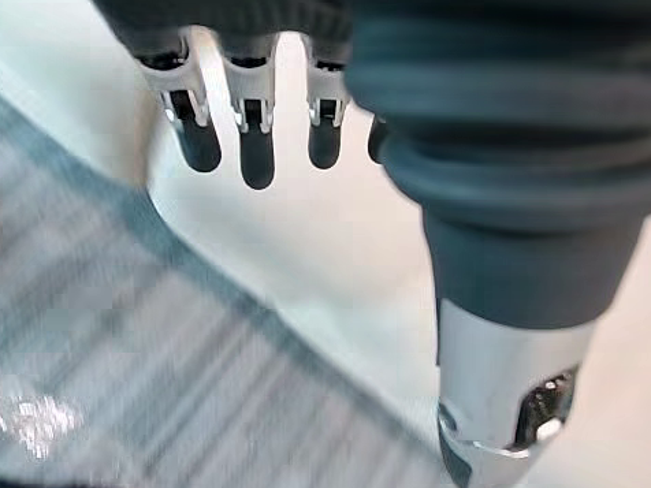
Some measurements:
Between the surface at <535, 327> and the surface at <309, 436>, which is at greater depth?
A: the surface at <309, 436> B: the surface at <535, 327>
A

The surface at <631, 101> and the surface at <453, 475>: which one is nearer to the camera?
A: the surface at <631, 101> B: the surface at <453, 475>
A

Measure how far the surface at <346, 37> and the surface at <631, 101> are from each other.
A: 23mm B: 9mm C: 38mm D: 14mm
C

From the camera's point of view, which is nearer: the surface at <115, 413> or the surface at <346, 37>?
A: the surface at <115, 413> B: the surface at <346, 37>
B

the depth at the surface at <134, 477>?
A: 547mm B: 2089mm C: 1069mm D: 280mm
A

